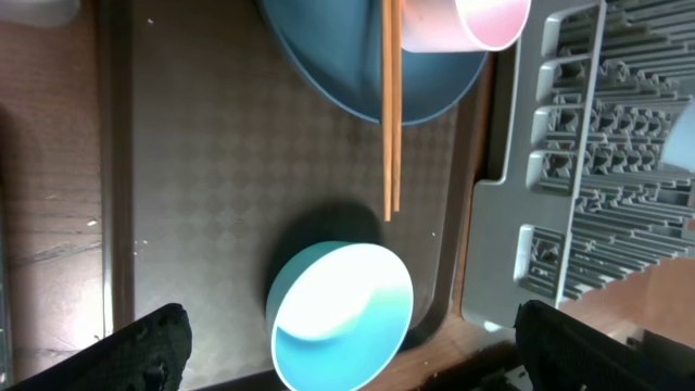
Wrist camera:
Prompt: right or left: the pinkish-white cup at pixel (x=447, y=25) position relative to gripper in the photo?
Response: right

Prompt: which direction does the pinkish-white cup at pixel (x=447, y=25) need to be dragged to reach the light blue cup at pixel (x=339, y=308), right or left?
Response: left

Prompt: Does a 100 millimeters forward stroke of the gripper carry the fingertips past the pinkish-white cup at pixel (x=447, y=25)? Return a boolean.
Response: false

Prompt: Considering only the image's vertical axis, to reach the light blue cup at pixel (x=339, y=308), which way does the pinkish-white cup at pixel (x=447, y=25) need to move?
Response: down

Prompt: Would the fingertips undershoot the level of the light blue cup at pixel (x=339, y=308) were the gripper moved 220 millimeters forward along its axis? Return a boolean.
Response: false

